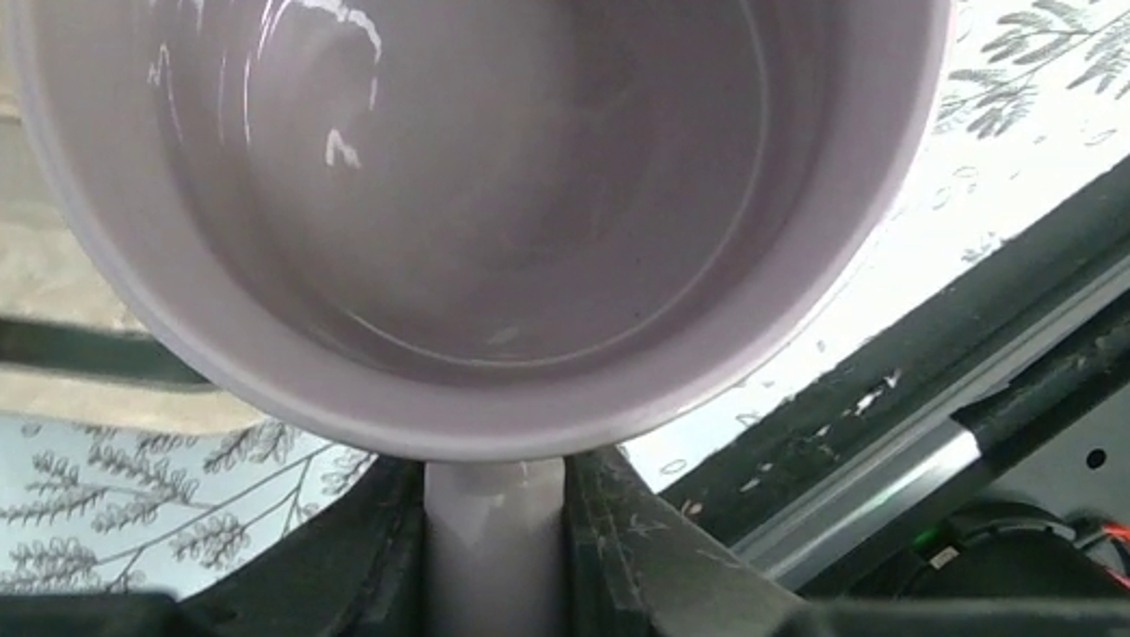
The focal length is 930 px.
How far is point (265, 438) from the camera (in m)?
0.229
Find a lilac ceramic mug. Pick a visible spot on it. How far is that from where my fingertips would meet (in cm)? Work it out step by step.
Where the fingertips would meet: at (514, 444), depth: about 14.9 cm
Lilac ceramic mug: at (475, 57), depth: about 13.4 cm
Forward = object depth - fingertip depth = 13.4 - 14.9 = -1.5 cm
Right of the fingertips: about -0.5 cm
Down from the fingertips: about -5.7 cm
Total distance = sqrt(forward^2 + right^2 + down^2) = sqrt((-1.5)^2 + (-0.5)^2 + (-5.7)^2) = 5.9 cm
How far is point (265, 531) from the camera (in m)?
0.236
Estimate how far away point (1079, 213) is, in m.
0.245
